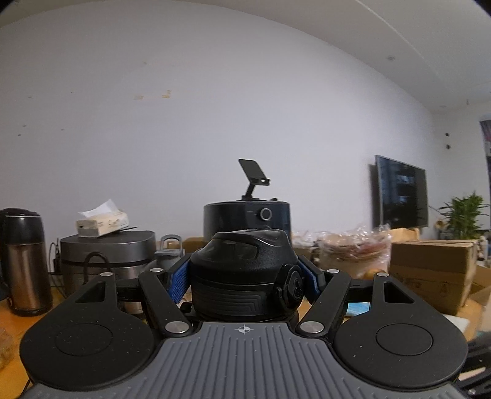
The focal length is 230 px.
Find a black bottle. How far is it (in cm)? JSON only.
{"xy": [242, 270], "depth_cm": 10.3}
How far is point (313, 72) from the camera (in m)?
1.316
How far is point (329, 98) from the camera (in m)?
1.355
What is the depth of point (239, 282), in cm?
10.3
